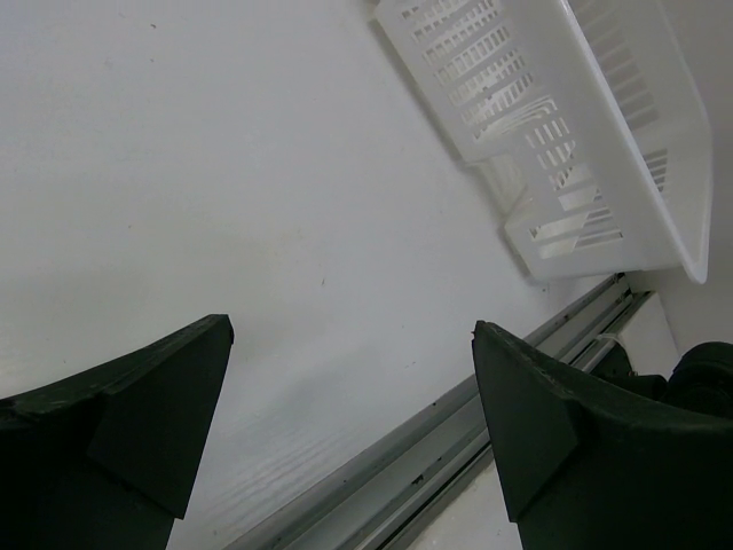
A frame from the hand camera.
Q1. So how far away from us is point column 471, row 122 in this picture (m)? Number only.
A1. 0.381

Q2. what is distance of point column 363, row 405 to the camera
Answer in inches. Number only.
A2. 11.4

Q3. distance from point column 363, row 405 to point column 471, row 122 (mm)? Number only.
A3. 250

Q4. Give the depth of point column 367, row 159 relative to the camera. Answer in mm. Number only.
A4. 345

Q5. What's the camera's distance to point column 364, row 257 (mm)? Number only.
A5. 320

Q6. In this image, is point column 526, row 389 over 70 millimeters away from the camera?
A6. yes

